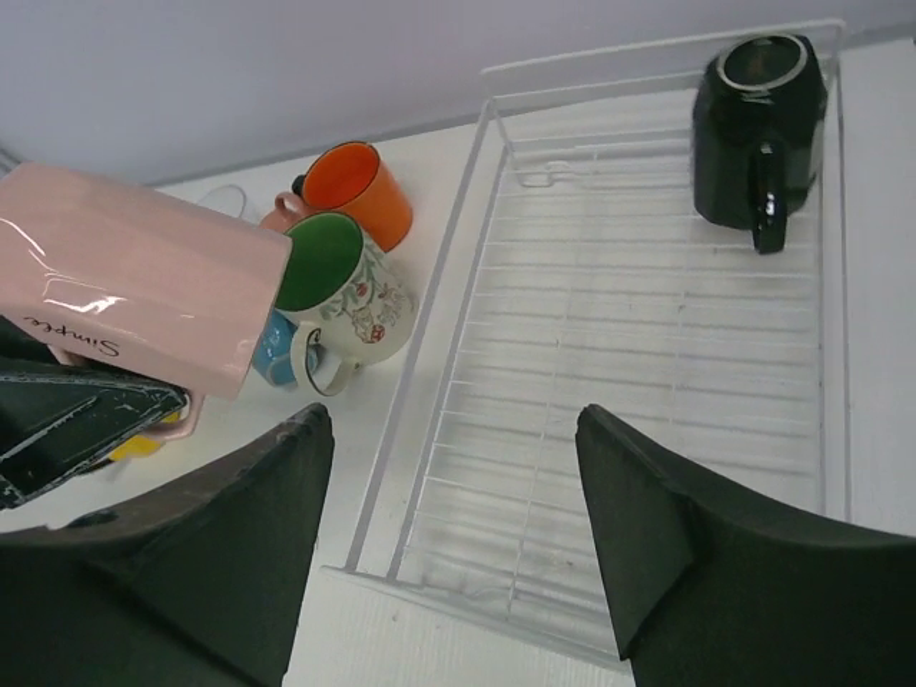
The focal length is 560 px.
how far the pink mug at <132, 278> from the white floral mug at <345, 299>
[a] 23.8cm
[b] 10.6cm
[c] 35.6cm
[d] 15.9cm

a

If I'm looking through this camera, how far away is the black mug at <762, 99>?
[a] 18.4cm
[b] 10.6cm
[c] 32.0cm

c

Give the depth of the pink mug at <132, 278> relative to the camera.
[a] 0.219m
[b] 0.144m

a

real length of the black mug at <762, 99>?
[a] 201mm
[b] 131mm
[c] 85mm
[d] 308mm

b

